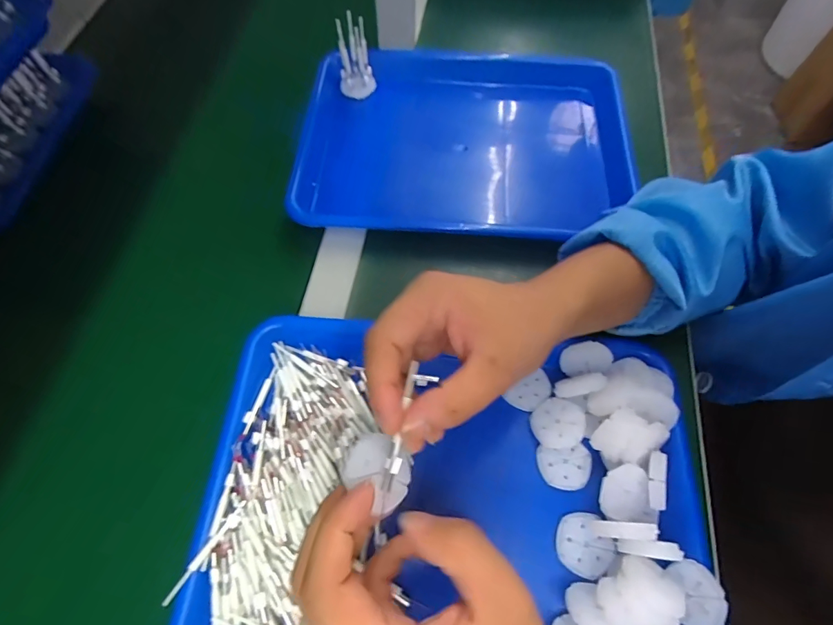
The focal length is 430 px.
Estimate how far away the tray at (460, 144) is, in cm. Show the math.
Edges: (297, 142), (634, 160)
Real size ≈ 36.3 cm
Size in pixels = √((634 - 297)² + (160 - 142)²) = 337 px
Distance from the camera = focal length · real size / size in pixels = 430 · 36.3 / 337 = 46.3 cm
